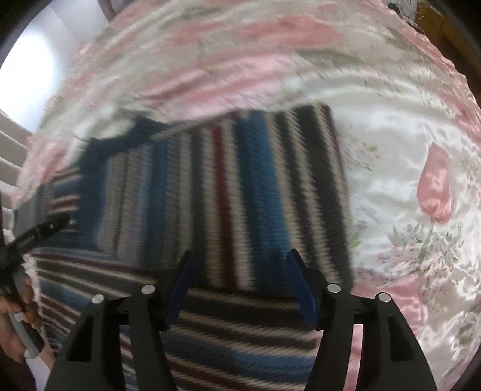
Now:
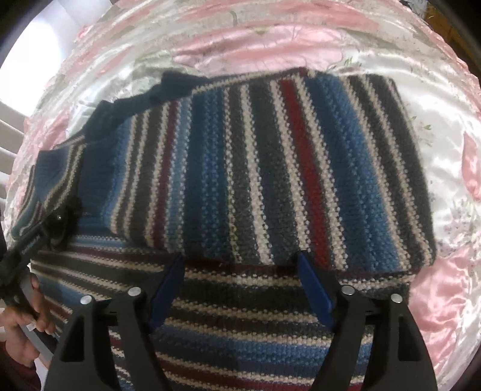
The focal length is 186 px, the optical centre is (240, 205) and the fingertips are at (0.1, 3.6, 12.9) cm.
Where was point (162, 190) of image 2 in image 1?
[133, 221]
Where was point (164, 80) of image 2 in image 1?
[135, 124]
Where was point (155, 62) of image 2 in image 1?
[130, 105]
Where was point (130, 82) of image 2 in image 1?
[111, 123]
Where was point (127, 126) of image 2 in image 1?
[109, 166]
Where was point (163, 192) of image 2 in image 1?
[135, 222]
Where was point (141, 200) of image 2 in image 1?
[119, 226]
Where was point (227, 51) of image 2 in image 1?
[183, 93]
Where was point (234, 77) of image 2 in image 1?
[183, 123]
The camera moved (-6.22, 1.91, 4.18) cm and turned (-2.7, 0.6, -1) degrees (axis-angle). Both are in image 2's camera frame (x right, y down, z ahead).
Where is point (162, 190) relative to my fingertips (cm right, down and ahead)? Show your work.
In image 1: (133, 221)
Lens distortion: too large to triangulate
Estimated depth ≈ 14.5 cm
Right of the camera ≈ -6.5 cm
Down from the camera ≈ -1.2 cm
From the fingertips = (right, down, depth) - fingertips = (-6.5, -1.2, 14.5) - (0.1, 3.6, 12.9) = (-6.6, -4.8, 1.6) cm
Would the fingertips close on that exact spot? no
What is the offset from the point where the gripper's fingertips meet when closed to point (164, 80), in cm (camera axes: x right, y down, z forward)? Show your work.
In image 1: (135, 124)
Lens distortion: too large to triangulate
Estimated depth ≈ 16.9 cm
Right of the camera ≈ -8.9 cm
Down from the camera ≈ -14.7 cm
From the fingertips = (right, down, depth) - fingertips = (-8.9, -14.7, 16.9) - (0.1, 3.6, 12.9) = (-9.0, -18.3, 4.0) cm
Would the fingertips close on that exact spot? no
